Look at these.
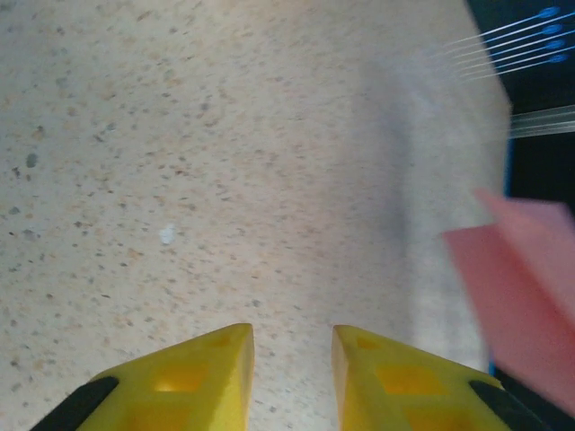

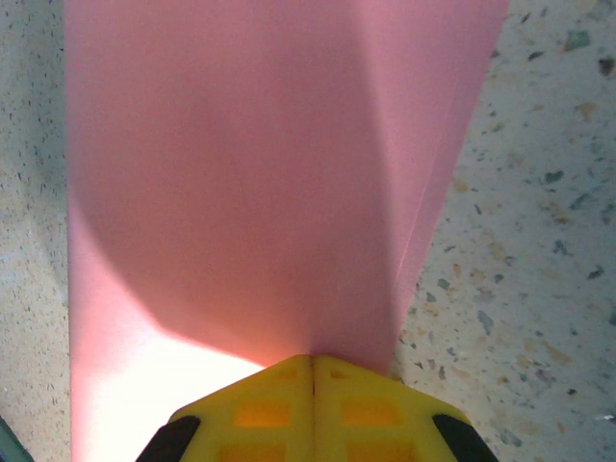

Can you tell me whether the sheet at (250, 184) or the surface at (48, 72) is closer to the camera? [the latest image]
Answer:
The sheet at (250, 184)
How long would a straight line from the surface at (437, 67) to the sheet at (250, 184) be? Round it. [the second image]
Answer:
2 inches
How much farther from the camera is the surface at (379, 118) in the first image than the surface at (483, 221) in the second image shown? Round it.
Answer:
10 inches
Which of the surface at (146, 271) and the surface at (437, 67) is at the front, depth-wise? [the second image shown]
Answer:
The surface at (437, 67)
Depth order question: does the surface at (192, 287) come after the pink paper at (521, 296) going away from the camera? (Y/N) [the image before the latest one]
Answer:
N
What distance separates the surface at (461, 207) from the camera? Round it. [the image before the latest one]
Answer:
19 inches
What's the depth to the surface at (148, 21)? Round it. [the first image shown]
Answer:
6 inches
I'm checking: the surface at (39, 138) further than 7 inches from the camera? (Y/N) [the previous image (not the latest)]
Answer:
N
